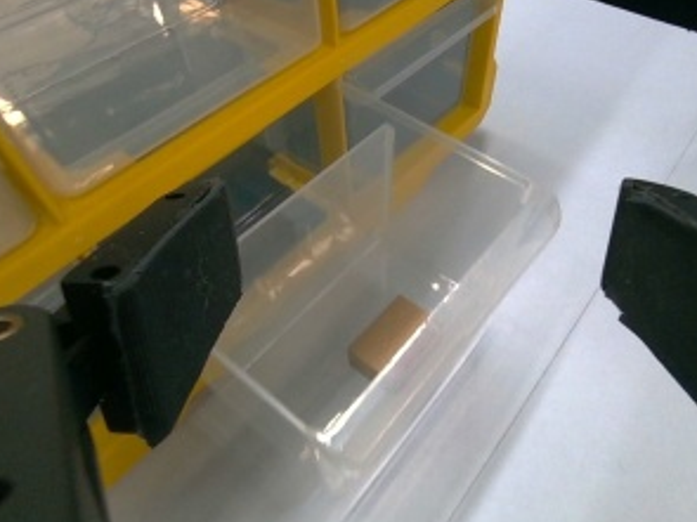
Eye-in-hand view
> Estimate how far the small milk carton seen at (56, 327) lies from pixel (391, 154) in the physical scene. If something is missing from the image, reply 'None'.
None
> Tell which is farther away: pixel (438, 468) or pixel (641, 213).
Of the two, pixel (438, 468) and pixel (641, 213), the farther is pixel (438, 468).
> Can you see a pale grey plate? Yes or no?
no
> How far into the scene is pixel (29, 390), counting from the camera?
Pixel (29, 390) sits 59 mm from the camera.
